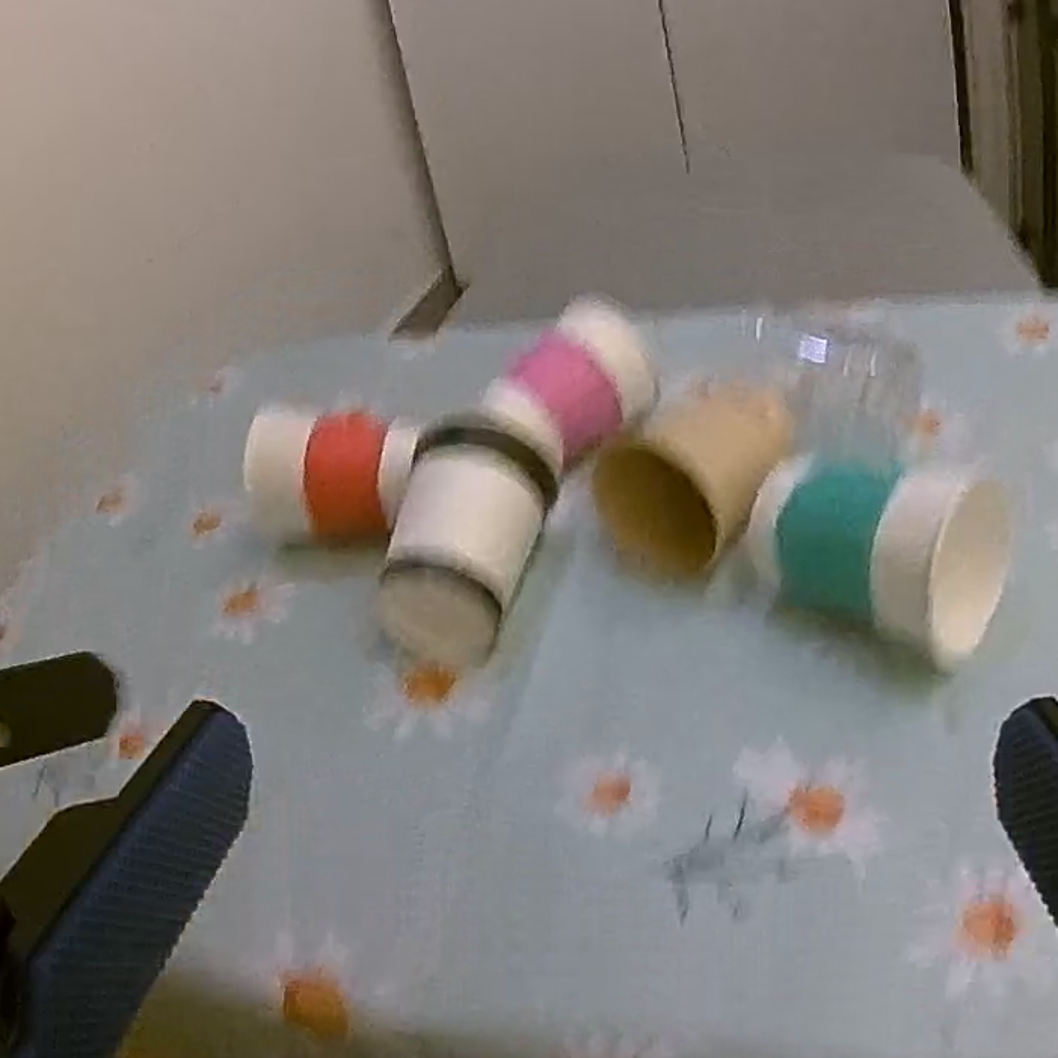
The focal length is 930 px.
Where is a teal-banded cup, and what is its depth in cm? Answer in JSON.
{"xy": [907, 554], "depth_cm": 31.2}
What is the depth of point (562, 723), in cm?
35.0
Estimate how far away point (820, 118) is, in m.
1.53
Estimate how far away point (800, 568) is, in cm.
35.6
